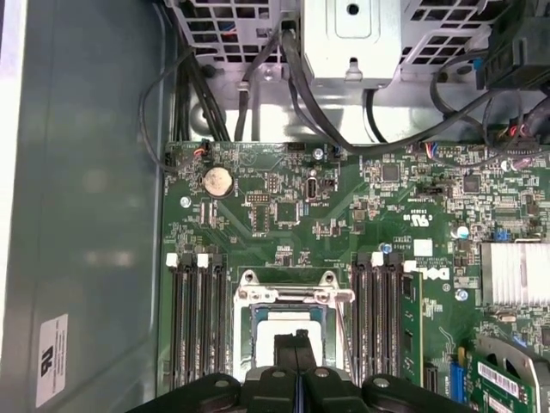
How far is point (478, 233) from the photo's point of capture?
241 millimetres

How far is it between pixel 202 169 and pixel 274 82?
0.09 metres

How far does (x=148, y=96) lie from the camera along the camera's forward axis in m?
0.22

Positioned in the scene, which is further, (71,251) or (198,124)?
(198,124)

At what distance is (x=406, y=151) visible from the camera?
246mm

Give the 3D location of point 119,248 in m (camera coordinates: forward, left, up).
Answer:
(0.184, 0.084, -0.021)

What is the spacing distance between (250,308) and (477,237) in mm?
168

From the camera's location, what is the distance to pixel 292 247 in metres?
0.24

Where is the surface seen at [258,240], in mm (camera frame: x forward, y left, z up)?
(242, 11, -21)

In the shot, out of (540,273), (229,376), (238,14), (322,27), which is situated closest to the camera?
(229,376)

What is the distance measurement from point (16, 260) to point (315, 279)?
6.89 inches

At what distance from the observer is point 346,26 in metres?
0.17

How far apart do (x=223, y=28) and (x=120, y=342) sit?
0.20 meters

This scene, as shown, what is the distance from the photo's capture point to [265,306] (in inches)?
9.17

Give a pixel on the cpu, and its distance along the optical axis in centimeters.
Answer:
[275,325], 22.9 centimeters

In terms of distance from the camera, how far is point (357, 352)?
233 mm

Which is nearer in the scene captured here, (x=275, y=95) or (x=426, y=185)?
(x=426, y=185)

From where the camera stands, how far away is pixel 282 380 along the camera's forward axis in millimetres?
101
